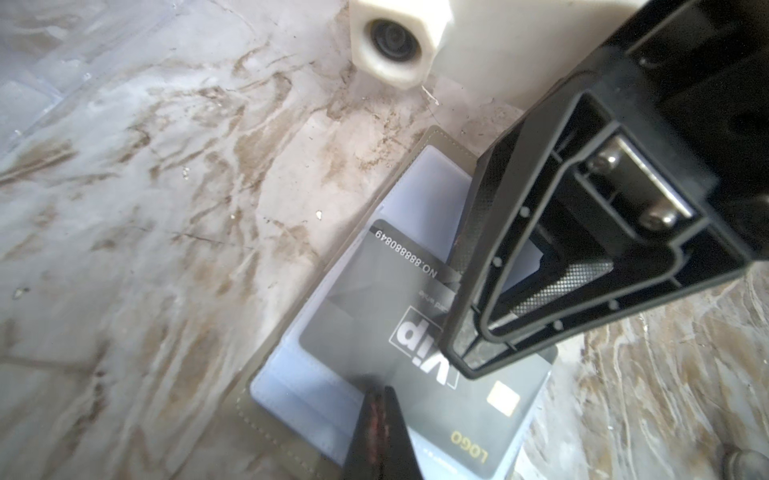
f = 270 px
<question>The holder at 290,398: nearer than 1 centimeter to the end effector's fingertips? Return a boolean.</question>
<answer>False</answer>
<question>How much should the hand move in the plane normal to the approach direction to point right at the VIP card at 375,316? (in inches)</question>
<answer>Move 0.1 inches left and 0.8 inches up.</answer>
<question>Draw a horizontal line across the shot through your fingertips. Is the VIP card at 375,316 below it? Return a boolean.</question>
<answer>False.</answer>
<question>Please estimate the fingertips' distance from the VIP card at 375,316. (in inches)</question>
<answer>The gap is 1.1 inches.</answer>
